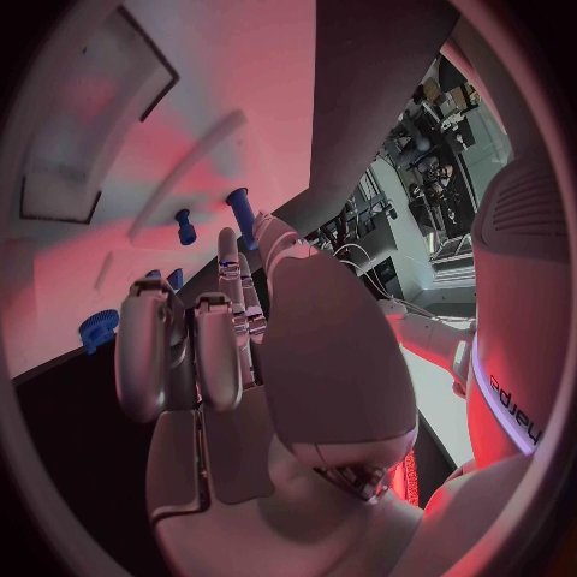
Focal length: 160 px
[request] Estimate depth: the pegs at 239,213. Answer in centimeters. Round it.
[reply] 13 centimeters
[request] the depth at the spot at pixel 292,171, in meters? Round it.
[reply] 0.16 meters
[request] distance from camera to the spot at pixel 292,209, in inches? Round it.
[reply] 11 inches
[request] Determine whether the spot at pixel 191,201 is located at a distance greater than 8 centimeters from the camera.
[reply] yes
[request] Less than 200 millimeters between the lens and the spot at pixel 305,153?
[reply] yes
